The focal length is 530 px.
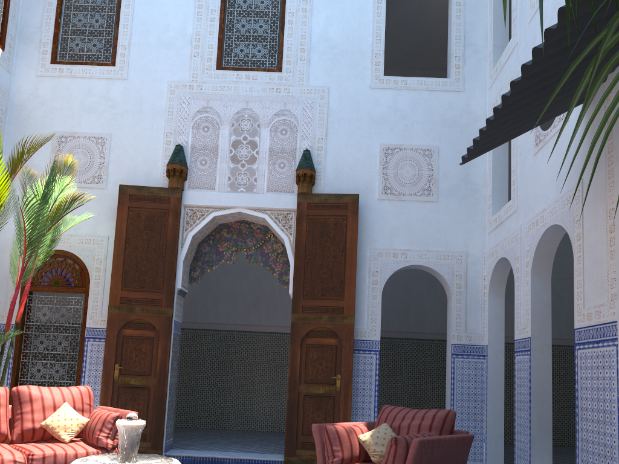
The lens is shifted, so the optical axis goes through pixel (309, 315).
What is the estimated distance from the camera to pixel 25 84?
204 inches

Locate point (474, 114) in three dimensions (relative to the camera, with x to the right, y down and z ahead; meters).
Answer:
(1.58, -1.93, 5.08)

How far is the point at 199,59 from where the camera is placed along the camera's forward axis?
5.17m

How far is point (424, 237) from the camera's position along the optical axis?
4946 millimetres

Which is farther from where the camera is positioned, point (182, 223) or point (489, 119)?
point (182, 223)

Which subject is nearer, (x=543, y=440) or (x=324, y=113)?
(x=543, y=440)

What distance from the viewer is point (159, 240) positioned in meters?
4.88

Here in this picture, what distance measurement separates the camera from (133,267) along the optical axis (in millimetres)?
4841

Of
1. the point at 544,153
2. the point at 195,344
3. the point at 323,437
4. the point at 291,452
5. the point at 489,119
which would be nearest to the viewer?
the point at 489,119

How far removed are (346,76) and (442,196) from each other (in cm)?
150

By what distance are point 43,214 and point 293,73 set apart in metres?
2.79

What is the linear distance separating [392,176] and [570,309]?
3.68m

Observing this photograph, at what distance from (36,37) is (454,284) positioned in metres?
4.74

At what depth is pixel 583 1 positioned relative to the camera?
1.85 meters

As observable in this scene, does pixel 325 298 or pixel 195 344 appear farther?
pixel 195 344

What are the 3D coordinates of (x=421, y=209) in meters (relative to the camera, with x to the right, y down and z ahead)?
(1.05, -0.99, 4.98)

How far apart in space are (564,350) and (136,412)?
575 cm

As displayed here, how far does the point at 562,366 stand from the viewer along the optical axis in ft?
23.1

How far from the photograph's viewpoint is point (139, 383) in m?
4.74

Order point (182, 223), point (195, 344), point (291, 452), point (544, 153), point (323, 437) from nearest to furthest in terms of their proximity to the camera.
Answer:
point (323, 437), point (544, 153), point (291, 452), point (182, 223), point (195, 344)

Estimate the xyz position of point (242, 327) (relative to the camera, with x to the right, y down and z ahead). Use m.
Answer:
(-0.91, 0.16, 7.17)

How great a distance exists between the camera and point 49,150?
5096 mm

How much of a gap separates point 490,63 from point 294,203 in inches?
90.3
